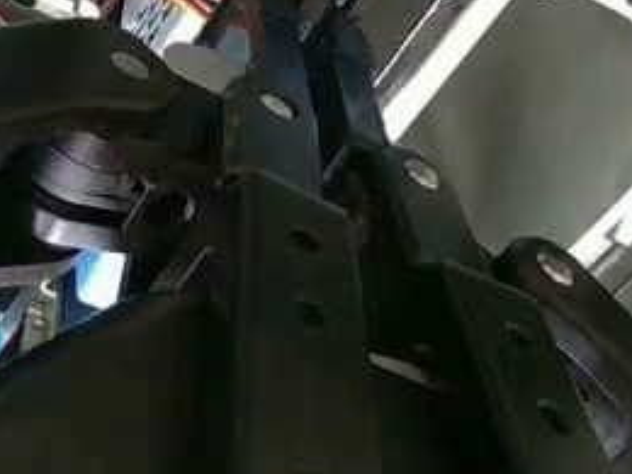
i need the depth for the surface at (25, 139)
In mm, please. 95
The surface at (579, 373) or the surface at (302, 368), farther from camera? surface at (579, 373)
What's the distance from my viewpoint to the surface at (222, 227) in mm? 92
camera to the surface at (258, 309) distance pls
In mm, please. 81
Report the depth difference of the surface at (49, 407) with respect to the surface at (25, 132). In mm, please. -22
